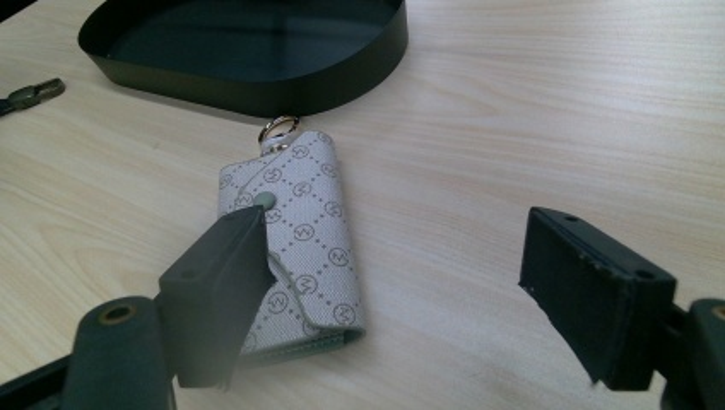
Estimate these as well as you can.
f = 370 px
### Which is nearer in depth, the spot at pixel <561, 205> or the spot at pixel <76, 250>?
spot at pixel <561, 205>

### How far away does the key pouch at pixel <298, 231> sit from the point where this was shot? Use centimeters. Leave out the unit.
15.6

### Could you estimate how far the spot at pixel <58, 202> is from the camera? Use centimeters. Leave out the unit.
23.8

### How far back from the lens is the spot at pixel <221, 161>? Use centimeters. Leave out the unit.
23.1

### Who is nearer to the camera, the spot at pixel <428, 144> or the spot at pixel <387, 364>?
spot at pixel <387, 364>

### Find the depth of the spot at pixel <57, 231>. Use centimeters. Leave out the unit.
22.3

